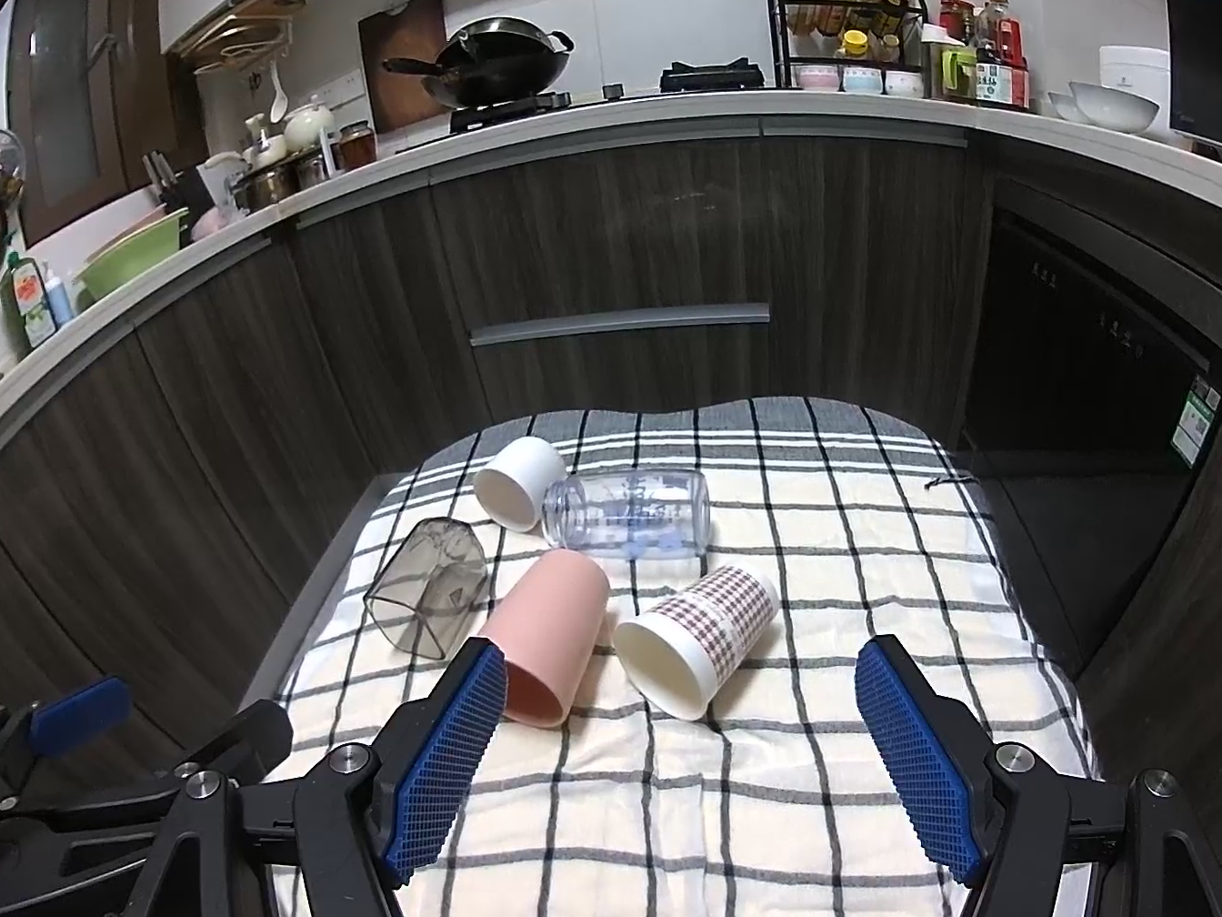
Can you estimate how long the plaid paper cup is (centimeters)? 10.4cm
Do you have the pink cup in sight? yes
